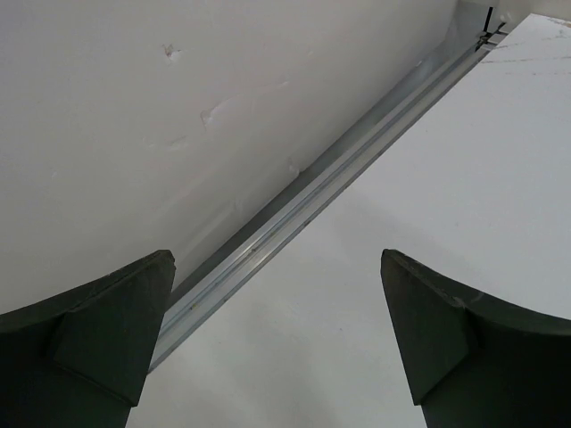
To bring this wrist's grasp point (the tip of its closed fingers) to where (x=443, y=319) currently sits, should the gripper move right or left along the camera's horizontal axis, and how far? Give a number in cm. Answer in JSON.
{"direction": "right", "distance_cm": 4.6}

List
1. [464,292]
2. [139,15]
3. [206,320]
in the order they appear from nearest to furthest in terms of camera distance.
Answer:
[464,292] < [139,15] < [206,320]

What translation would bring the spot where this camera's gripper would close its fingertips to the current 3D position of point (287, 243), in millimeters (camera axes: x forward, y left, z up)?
(180, -6, -7)

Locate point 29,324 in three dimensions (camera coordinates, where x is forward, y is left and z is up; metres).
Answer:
(0.074, 0.055, -0.022)

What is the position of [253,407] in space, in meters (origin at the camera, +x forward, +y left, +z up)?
(0.251, 0.025, -0.136)

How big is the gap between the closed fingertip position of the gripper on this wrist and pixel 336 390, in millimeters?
149

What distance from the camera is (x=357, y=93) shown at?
44.3 cm

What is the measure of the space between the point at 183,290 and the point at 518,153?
36.5 centimetres

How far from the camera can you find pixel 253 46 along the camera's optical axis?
28.9cm

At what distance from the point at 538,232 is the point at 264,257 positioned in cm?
23.7

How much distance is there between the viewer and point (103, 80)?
0.217 metres

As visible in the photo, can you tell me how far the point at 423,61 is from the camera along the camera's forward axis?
0.518m

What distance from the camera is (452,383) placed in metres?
0.085

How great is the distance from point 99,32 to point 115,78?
0.028m

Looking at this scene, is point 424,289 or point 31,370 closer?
point 31,370

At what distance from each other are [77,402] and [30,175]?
18.4cm

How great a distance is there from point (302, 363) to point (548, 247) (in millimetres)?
218

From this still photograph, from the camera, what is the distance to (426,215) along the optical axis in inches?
12.47

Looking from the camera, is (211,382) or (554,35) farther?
(554,35)

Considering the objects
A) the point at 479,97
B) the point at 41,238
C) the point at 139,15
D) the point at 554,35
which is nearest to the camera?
the point at 139,15

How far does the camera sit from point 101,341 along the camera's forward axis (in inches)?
3.74

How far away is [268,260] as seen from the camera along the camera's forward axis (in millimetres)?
325

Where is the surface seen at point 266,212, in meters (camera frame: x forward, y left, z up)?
(0.412, 0.026, 0.007)

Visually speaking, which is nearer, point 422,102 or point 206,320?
point 206,320

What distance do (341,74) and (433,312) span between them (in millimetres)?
361

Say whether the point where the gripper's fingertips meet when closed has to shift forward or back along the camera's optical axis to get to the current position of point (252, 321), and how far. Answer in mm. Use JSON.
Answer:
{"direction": "forward", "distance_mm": 139}

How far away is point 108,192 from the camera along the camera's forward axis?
0.854 feet
